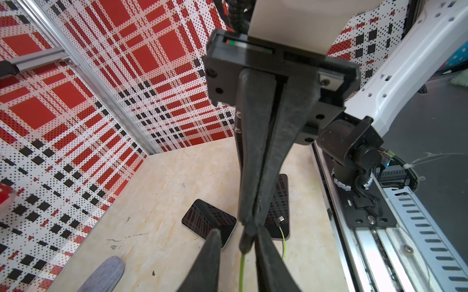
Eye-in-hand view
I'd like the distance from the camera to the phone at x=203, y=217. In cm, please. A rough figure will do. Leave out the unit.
41
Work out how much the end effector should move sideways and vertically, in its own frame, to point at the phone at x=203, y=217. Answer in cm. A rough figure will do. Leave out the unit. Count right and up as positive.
-8, -25
